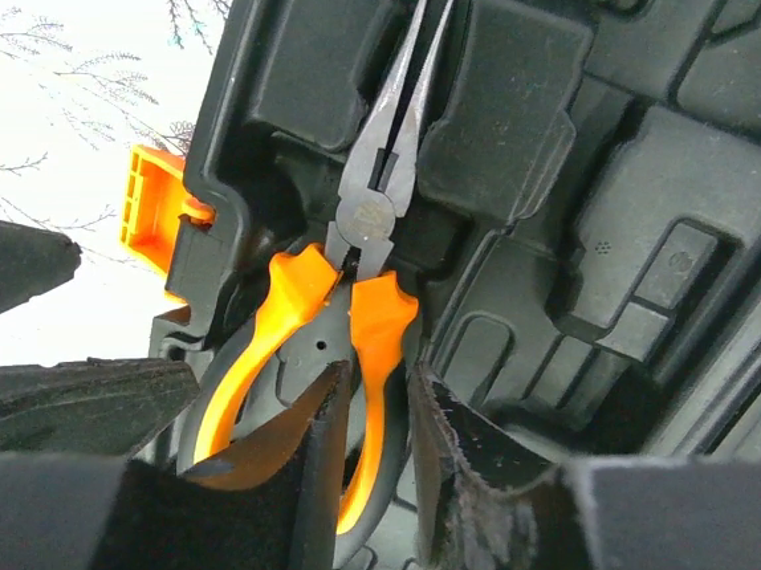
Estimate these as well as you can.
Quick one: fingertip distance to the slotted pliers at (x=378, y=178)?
Roughly 55 millimetres.

